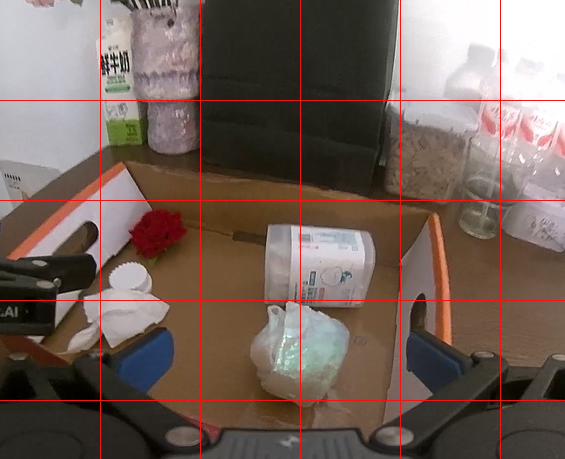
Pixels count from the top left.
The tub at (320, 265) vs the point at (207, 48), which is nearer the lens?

the tub at (320, 265)

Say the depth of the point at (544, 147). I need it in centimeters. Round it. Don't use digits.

thirty-nine centimetres

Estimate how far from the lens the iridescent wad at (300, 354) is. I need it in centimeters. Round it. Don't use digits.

twenty centimetres

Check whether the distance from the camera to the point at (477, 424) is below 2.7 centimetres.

no

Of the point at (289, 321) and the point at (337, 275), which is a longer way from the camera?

the point at (337, 275)

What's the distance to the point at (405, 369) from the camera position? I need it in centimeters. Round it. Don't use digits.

twenty-two centimetres

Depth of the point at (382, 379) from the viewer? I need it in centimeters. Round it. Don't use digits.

twenty-four centimetres

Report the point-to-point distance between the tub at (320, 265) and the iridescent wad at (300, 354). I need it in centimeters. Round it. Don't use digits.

eight centimetres

